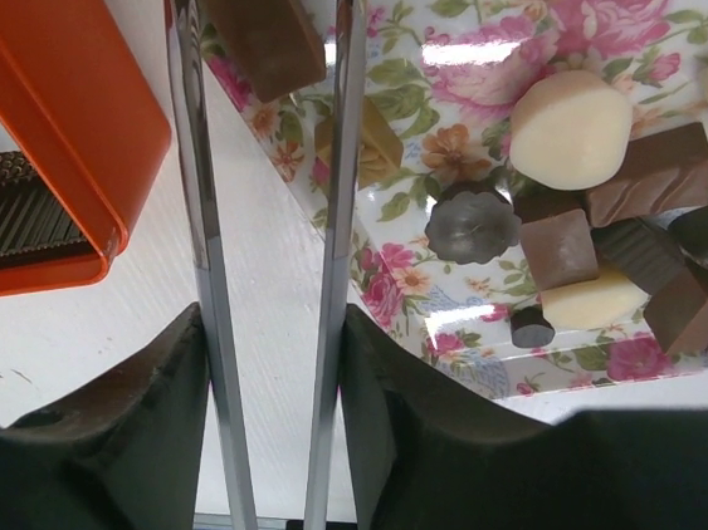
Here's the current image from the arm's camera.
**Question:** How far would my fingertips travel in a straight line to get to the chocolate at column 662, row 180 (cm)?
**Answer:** 11.8

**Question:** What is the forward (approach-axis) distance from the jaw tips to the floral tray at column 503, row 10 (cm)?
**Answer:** 5.7

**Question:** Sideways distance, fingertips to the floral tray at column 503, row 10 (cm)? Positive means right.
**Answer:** +6.0

